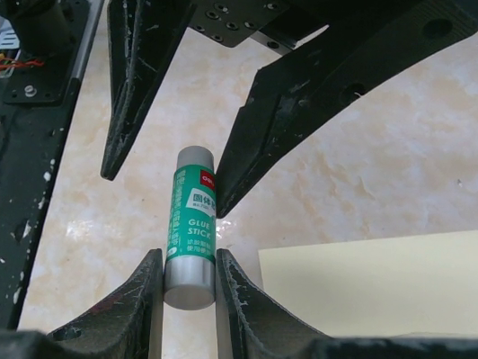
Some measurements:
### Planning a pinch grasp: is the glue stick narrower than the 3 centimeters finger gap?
Yes.

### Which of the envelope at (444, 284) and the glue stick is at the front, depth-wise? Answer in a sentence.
The nearer to the camera, of the envelope at (444, 284) and the glue stick, is the glue stick.

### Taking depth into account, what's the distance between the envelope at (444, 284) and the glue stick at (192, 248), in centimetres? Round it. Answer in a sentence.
Measured point to point, the envelope at (444, 284) and the glue stick at (192, 248) are 27 centimeters apart.

